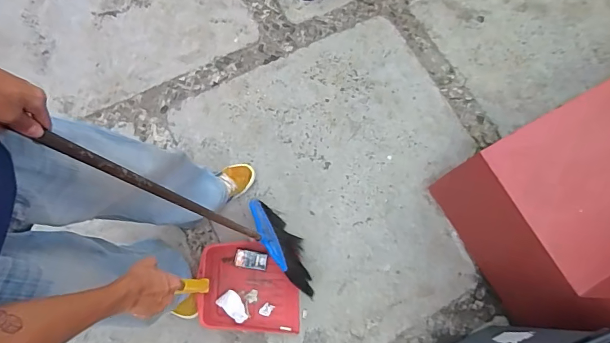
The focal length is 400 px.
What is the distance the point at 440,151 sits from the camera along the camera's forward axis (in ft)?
4.49

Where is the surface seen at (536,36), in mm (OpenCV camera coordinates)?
(862, -502, 1491)

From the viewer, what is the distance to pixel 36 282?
515 mm

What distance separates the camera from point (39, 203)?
52.1cm

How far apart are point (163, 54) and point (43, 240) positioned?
1.02 m

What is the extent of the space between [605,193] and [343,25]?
98.3cm

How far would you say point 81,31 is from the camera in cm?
143.6

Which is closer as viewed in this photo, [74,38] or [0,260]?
[0,260]

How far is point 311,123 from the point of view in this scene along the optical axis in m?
1.37

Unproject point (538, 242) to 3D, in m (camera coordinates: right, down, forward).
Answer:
(0.565, 0.173, 0.973)

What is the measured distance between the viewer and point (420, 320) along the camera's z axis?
1214 mm

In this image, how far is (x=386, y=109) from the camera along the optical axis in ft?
4.56

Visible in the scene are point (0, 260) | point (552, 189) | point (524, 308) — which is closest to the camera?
point (0, 260)

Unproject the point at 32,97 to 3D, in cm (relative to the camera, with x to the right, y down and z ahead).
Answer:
(-29.4, -8.0, 43.4)

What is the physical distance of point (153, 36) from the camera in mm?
1433

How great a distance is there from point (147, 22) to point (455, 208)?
4.035 ft

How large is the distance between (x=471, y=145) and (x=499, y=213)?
39.8cm

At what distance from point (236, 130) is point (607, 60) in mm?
1367

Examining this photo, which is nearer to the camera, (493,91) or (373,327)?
(373,327)

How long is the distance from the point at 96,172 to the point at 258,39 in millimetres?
976

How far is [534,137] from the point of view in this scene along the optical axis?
1012 mm

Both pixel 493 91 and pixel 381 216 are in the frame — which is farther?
pixel 493 91

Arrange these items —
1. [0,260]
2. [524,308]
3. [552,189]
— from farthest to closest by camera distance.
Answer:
1. [524,308]
2. [552,189]
3. [0,260]
